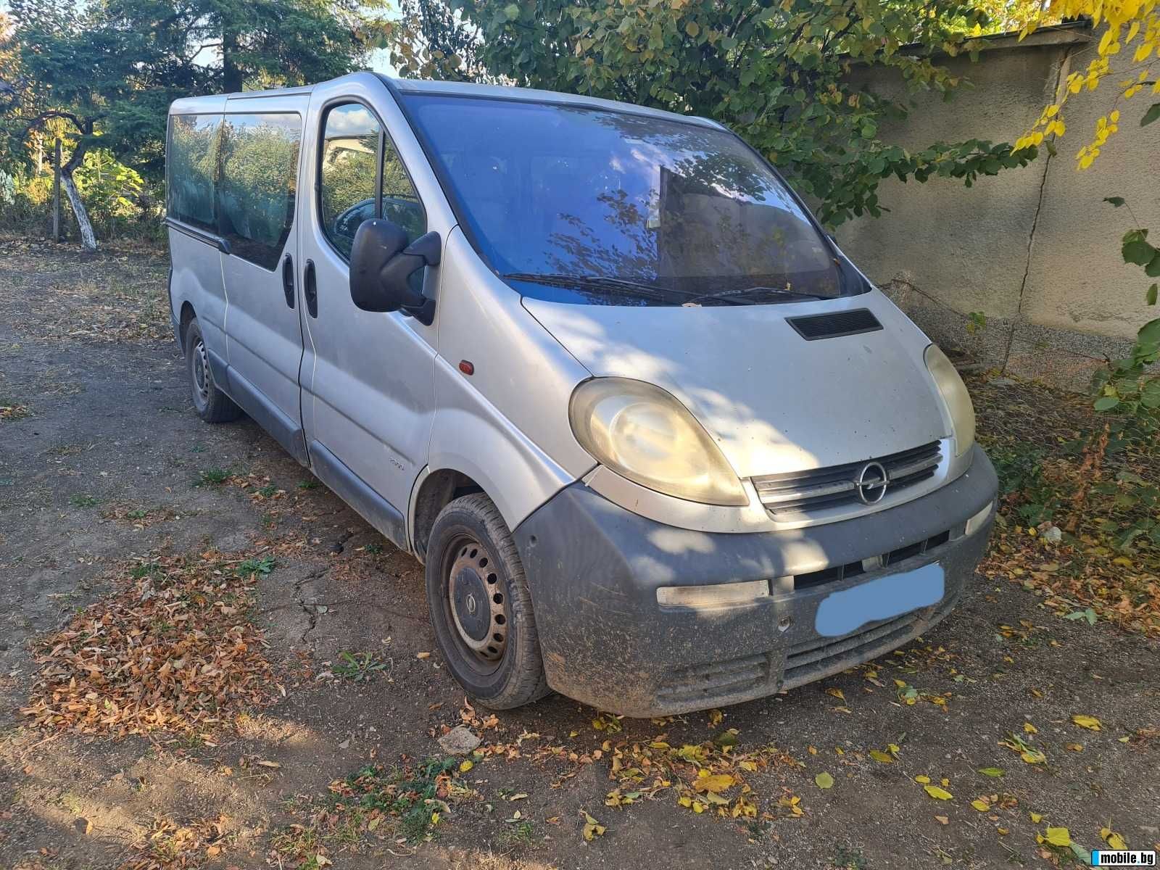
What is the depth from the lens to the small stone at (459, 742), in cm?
266.8
